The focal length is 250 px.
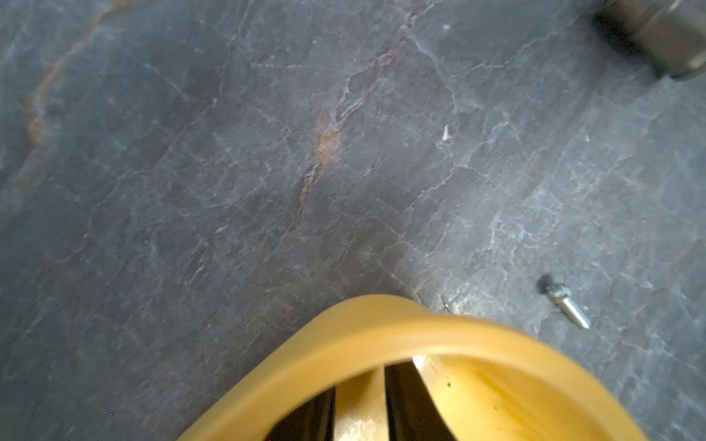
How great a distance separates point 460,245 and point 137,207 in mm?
137

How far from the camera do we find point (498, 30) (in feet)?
0.392

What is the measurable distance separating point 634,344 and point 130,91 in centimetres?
25.3

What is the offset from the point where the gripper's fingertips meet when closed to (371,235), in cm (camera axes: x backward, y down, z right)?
(-1.3, -4.2, 0.7)

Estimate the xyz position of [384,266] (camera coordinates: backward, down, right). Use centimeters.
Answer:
(-10.9, 2.1, 1.3)

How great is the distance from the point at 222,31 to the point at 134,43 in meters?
0.035

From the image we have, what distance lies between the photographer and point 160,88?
3.98 inches

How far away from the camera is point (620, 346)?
0.120 meters

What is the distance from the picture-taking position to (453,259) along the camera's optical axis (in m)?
0.112

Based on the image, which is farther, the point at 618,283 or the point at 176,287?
the point at 618,283

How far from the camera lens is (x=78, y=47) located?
0.322ft

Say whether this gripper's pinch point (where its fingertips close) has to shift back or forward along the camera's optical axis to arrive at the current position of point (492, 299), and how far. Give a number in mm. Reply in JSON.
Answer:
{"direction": "forward", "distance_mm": 18}

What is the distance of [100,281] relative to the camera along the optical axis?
96mm

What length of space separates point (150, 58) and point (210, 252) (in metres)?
0.079

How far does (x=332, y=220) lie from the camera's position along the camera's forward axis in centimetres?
10.7

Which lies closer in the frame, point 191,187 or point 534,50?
point 191,187

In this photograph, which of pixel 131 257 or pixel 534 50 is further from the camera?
pixel 534 50

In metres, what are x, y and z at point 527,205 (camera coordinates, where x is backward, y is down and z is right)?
(-0.118, -0.004, 0.083)

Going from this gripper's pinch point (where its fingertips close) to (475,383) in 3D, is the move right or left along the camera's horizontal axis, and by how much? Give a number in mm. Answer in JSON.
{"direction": "right", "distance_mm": 51}

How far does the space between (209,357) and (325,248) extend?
61mm

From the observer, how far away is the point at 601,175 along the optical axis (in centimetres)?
12.3

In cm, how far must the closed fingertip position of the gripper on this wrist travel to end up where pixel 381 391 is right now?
2.2

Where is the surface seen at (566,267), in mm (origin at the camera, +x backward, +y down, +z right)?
(-119, 24, 102)

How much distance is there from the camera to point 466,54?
11.7 centimetres

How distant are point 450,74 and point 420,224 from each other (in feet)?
0.224
